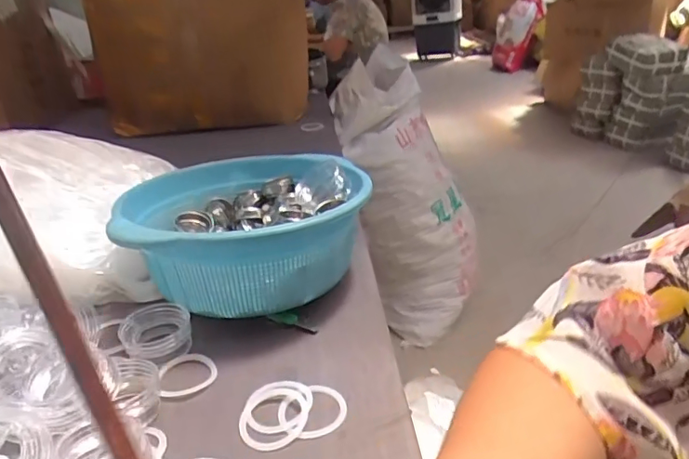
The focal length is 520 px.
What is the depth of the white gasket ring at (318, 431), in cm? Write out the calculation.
Edge pixels: (277, 413), (347, 412)
Real span ≈ 6.0 cm
Span in pixels = √((347 − 277)² + (413 − 412)²) = 70 px
Depth = focal length × real span / span in pixels = 520 × 6.0 / 70 = 44.6 cm
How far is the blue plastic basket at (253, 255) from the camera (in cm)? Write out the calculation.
Edge pixels: (105, 231), (370, 197)
Real span ≈ 31.6 cm
Span in pixels = √((370 − 105)² + (231 − 197)²) = 267 px
Depth = focal length × real span / span in pixels = 520 × 31.6 / 267 = 61.5 cm
